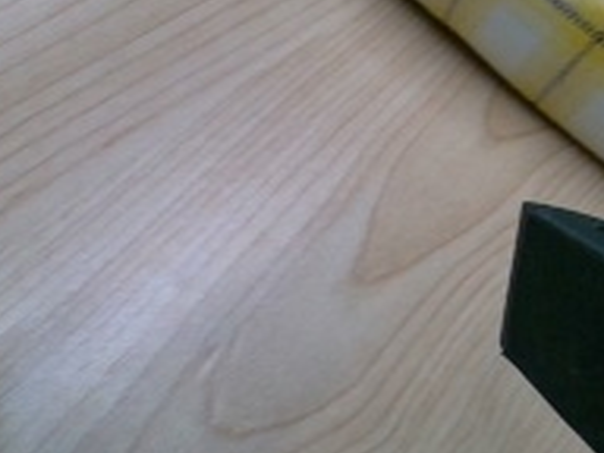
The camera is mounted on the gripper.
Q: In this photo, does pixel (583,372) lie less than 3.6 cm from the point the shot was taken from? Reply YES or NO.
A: NO
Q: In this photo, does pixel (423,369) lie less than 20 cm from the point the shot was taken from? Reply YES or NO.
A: YES
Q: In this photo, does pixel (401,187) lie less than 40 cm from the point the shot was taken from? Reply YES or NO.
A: YES
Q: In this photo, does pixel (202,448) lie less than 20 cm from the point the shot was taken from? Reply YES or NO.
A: YES
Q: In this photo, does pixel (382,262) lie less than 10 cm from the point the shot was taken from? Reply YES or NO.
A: NO
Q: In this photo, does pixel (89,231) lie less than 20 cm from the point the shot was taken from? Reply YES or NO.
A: YES
